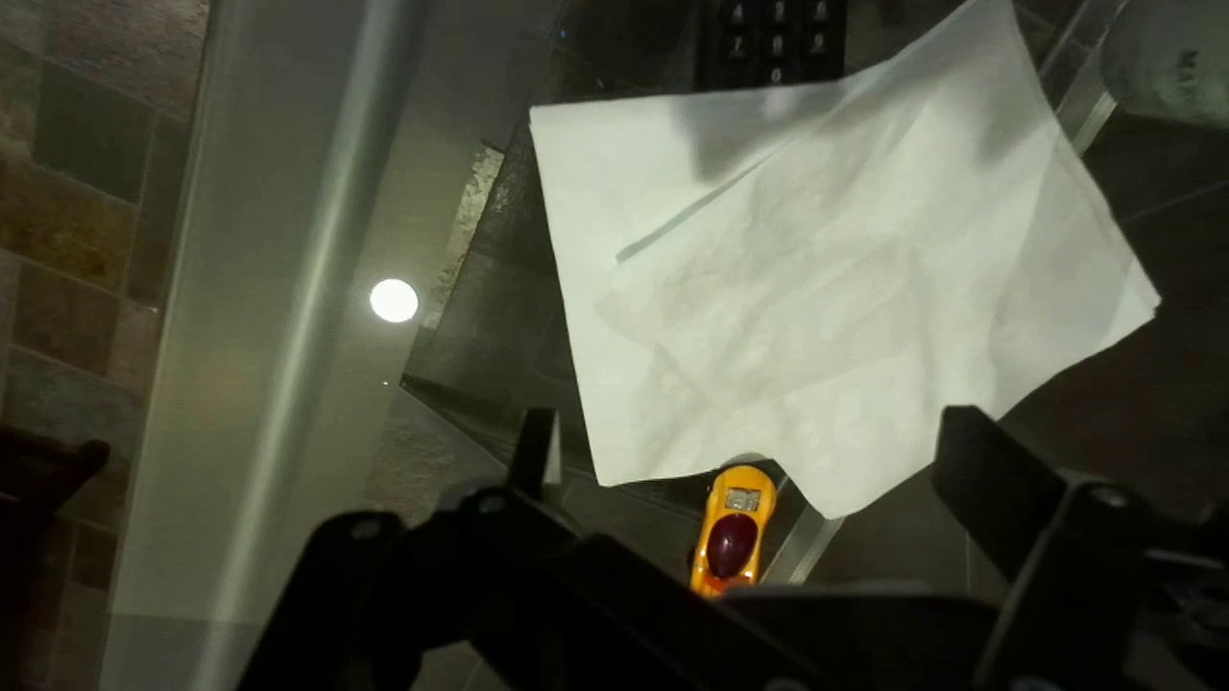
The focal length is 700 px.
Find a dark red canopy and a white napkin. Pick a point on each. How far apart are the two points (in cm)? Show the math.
Dark red canopy: at (733, 545), depth: about 31.9 cm
White napkin: at (816, 297), depth: about 27.7 cm
Difference across the image: about 11.3 cm
Depth difference = 31.9 - 27.7 = 4.2 cm
Total distance = sqrt(difference across the image^2 + depth difference^2) = sqrt(11.3^2 + 4.2^2) = 12.1 cm
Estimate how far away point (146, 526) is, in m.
0.341
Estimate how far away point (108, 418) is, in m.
1.180
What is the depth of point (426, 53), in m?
0.256
